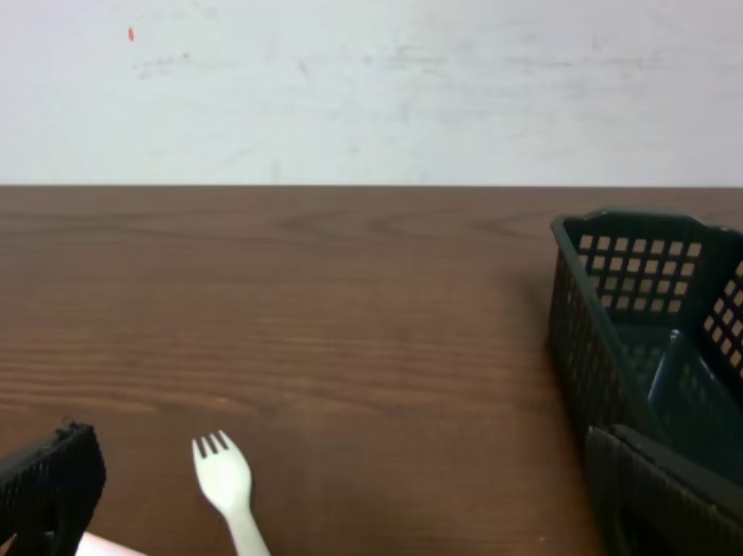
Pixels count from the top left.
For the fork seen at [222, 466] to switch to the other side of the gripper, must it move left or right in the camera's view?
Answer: right
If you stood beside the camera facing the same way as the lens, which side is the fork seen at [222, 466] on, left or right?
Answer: left
